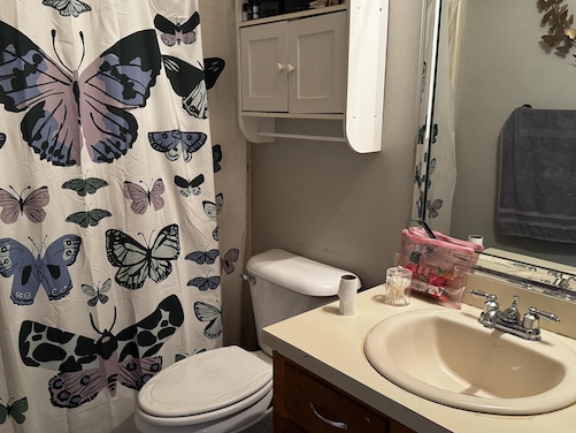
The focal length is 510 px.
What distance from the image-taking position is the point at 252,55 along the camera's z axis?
1.74m

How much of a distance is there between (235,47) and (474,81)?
37.4 inches

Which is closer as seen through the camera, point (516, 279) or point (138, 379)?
point (516, 279)

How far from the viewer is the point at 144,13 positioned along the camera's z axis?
5.49 feet

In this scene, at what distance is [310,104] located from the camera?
1564 millimetres

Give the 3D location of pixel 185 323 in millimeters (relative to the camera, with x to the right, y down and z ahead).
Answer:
(-392, 408, 1929)

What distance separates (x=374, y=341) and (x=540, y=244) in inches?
19.7

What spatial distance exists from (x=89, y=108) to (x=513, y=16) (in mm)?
1249

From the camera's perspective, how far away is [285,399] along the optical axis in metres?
1.26

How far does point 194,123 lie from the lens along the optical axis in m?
1.84

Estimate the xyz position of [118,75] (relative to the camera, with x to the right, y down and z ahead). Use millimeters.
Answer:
(-547, -454, 1655)

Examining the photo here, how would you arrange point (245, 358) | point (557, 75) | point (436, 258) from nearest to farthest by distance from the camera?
point (557, 75), point (436, 258), point (245, 358)

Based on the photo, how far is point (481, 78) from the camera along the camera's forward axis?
135 centimetres

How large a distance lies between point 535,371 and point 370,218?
0.71m

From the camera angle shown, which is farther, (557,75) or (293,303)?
(293,303)

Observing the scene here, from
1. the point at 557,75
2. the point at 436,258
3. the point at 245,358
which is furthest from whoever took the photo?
the point at 245,358

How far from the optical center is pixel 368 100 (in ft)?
5.01

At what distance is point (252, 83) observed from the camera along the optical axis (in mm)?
1770

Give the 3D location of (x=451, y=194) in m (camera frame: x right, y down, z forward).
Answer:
(0.47, -0.06, 1.46)

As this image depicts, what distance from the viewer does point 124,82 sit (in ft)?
5.46

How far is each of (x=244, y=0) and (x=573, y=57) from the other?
107 cm

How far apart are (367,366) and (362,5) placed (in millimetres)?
972

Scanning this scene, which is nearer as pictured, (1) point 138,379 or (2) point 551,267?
(2) point 551,267
